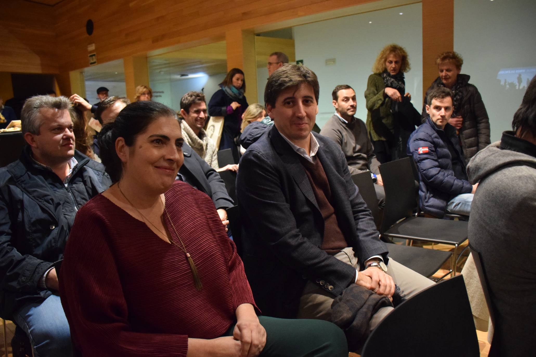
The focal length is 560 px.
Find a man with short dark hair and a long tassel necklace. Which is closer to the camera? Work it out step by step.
Man with short dark hair: at (307, 214), depth ≈ 200.5 cm
Long tassel necklace: at (172, 242), depth ≈ 165.5 cm
Depths: 165.5 < 200.5
Closer to the camera: long tassel necklace
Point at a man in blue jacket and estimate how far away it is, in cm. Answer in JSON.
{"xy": [440, 160], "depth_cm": 342.1}
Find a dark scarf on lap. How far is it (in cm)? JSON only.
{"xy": [359, 312], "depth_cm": 178.3}
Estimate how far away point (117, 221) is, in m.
1.570
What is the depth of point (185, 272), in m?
1.633
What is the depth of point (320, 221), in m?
2.028
